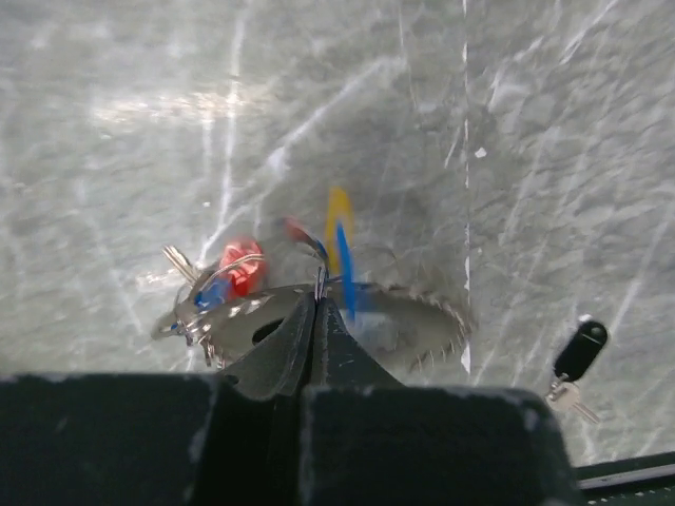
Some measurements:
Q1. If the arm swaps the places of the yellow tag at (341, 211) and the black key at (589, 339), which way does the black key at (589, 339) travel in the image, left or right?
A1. left

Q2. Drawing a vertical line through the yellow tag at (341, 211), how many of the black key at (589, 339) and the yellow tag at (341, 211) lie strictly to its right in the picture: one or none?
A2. one

